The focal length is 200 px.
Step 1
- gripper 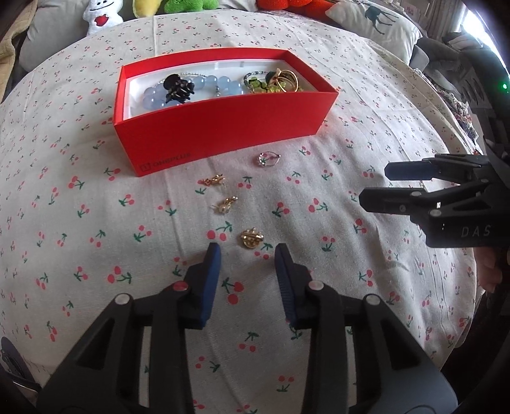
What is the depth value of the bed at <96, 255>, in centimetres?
10cm
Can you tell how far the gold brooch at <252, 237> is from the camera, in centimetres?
13cm
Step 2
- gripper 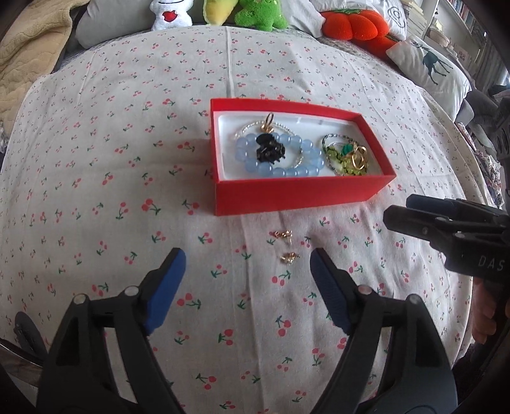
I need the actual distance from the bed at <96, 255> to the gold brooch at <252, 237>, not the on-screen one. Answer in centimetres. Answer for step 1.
11cm
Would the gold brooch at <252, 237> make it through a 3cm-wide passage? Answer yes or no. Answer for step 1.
yes
